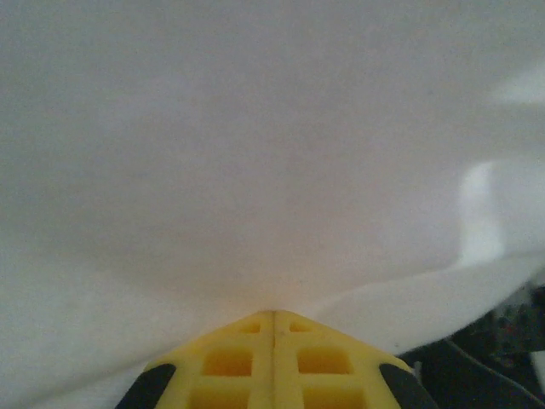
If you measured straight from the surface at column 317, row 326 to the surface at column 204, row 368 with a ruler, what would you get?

2.8 centimetres

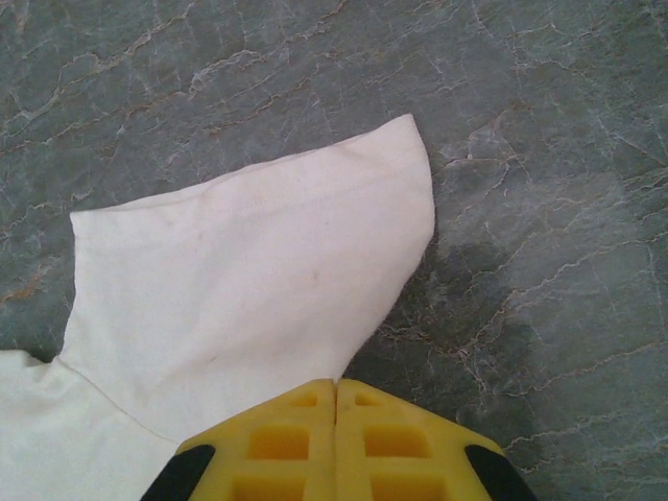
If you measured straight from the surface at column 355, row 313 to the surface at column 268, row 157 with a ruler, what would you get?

8.3 centimetres

